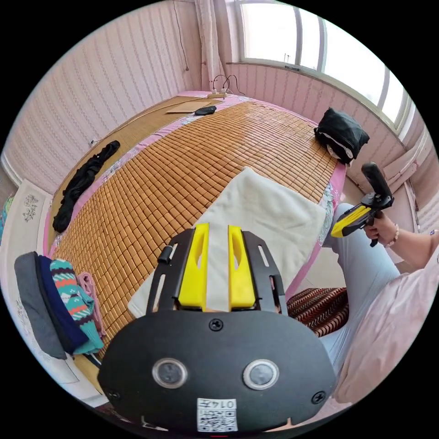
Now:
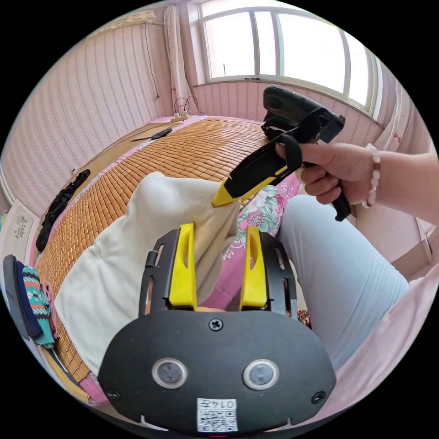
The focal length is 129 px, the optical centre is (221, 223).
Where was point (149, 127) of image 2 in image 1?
[182, 100]
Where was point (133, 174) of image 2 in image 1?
[195, 153]
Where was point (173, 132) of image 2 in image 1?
[218, 111]
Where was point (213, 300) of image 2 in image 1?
[301, 273]
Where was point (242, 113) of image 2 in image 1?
[278, 99]
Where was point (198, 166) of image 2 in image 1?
[271, 159]
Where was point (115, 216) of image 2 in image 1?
[192, 199]
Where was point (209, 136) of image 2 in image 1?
[265, 126]
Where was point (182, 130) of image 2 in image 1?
[230, 111]
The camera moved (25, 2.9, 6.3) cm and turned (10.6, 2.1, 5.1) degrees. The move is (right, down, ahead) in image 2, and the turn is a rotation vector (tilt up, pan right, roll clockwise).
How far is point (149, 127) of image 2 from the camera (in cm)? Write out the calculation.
Same point in image 1: (182, 100)
Lens distortion: too large to triangulate
Depth ≈ 105.2 cm
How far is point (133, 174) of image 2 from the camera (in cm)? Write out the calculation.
Same point in image 1: (195, 153)
Lens distortion: too large to triangulate
Depth ≈ 48.8 cm
